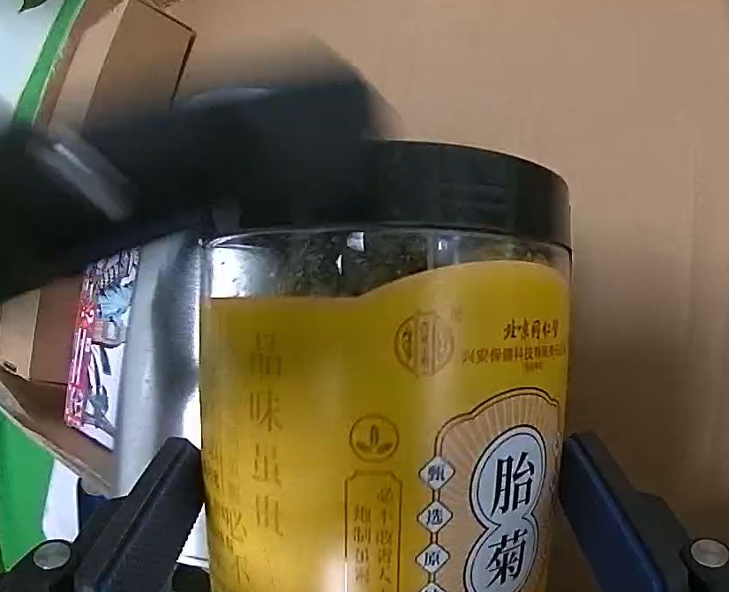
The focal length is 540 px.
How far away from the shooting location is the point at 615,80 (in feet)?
0.552

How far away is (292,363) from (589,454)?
0.062 m

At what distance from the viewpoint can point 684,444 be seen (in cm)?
13.9

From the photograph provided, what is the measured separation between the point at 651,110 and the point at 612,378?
0.092 meters

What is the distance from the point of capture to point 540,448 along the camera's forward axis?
0.307 feet

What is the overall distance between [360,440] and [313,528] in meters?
0.019

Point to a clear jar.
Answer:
(344, 388)

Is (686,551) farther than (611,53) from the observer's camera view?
No

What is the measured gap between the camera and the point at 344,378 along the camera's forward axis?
0.274ft

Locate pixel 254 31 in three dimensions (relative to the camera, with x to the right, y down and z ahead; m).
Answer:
(-0.068, -0.162, 0.300)

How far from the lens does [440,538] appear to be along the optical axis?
0.085 meters

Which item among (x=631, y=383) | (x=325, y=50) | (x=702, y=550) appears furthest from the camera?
(x=325, y=50)

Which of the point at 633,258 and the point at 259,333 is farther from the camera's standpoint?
the point at 633,258

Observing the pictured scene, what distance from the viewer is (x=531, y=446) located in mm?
92

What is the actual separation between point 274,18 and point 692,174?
0.245 m

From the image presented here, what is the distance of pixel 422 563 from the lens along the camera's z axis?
8.5cm

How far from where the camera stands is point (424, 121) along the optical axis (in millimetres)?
210

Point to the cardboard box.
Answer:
(555,35)

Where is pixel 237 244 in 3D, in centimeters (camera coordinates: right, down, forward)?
(-2.1, -0.9, 9.0)
